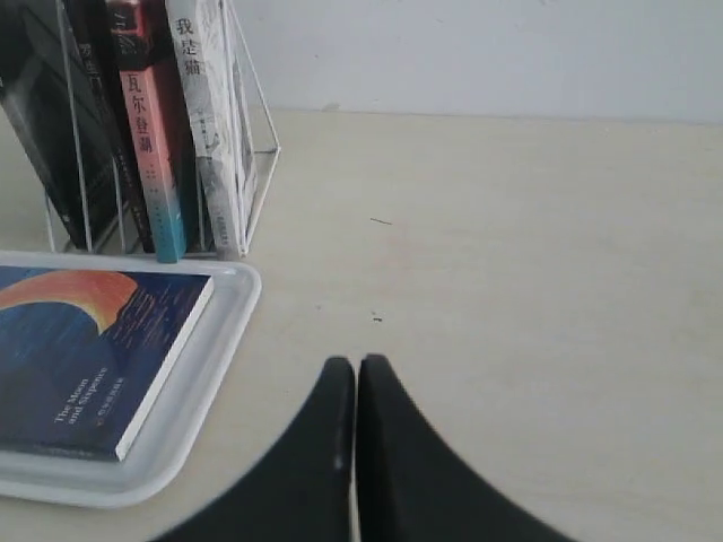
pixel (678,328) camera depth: 0.37 m
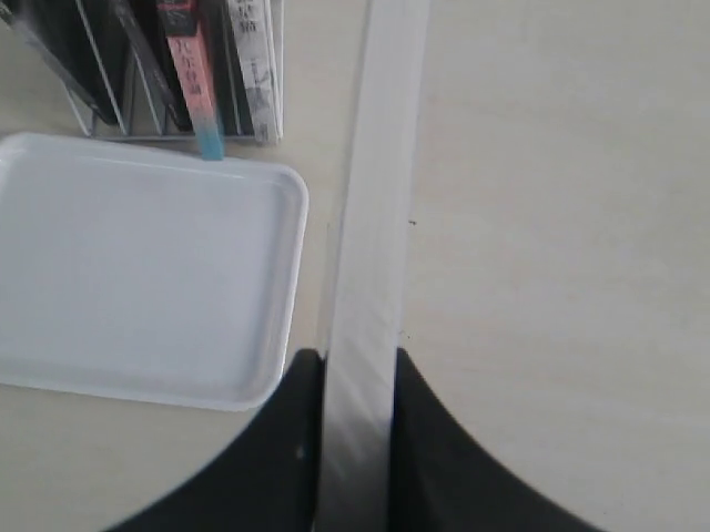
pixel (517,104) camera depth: 0.48 m
